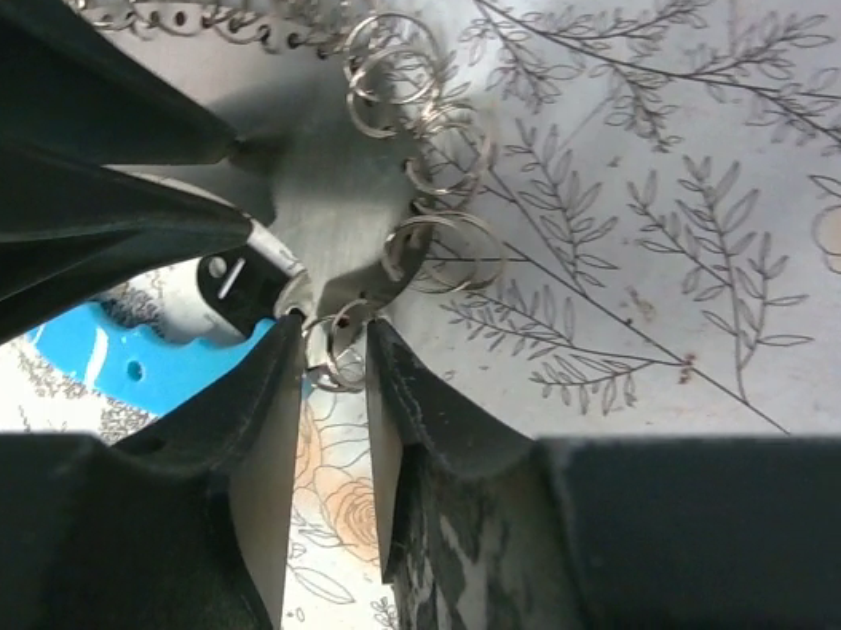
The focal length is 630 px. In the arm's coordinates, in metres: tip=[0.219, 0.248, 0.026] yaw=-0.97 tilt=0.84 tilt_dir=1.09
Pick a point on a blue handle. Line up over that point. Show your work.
Blue handle: at (150, 374)
Where the gripper would land: (368, 313)
Offset right in the image: about -0.069 m
Offset up in the image: about -0.025 m
Image right, in the arm's axes = (cos(yaw), sin(yaw)) = (cos(-0.97), sin(-0.97)) = (0.565, -0.825)
Image up, in the arm's axes = (-sin(yaw), cos(yaw)) = (0.825, 0.565)
Move = offset right * image right + offset up * image up = -0.069 * (0.565, -0.825) + (-0.025) * (0.825, 0.565) = (-0.060, 0.043) m
Target = tip + move = (0.219, 0.248) + (-0.060, 0.043) = (0.159, 0.291) m
Distance to move = sqrt((-0.060)^2 + 0.043^2) = 0.074 m
Lined up before the move (within 0.02 m)? 0.074 >= 0.02, so no
